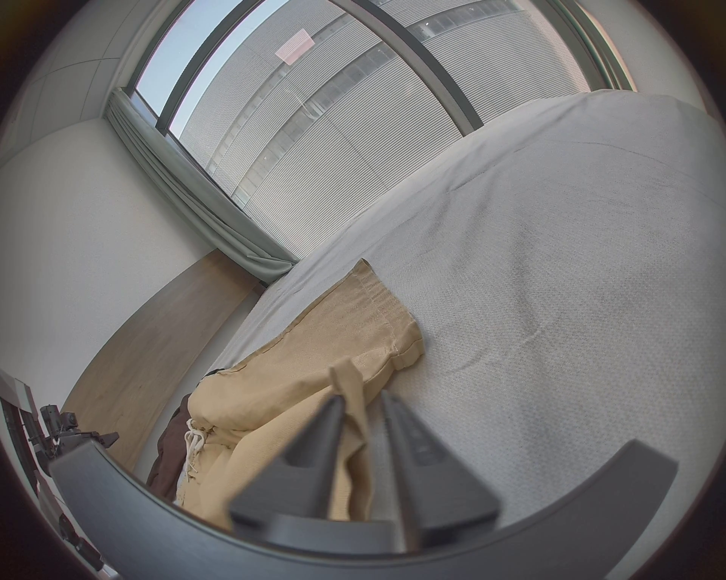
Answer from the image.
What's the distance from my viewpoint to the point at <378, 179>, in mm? Approx. 1012 millimetres.
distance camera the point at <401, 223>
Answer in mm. Approx. 358 millimetres.
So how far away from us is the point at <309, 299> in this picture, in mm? Approx. 406 millimetres.
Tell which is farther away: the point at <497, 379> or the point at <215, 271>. The point at <215, 271>.
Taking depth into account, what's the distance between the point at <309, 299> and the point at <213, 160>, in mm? Approx. 1371 millimetres.
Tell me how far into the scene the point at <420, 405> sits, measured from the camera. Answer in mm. Approx. 99 millimetres.
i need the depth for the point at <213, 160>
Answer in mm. Approx. 958 millimetres.
